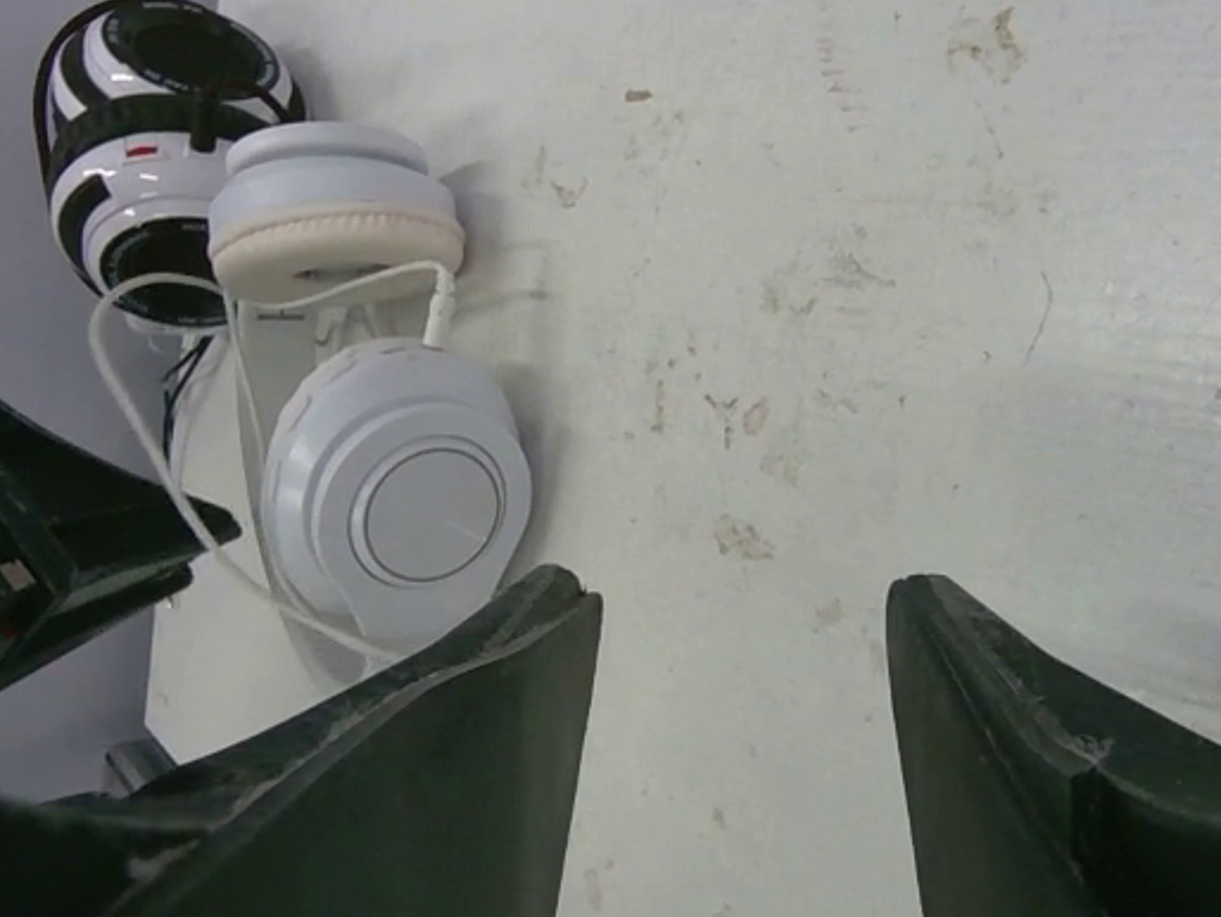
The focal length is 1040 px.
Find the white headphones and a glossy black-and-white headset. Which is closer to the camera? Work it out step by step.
White headphones: pixel (397, 483), depth ≈ 31.3 cm
Glossy black-and-white headset: pixel (167, 84), depth ≈ 40.9 cm
Compare the depths: 31.3 < 40.9
Answer: white headphones
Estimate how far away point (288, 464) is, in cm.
30.7
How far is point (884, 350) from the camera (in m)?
0.244
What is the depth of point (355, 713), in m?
0.089
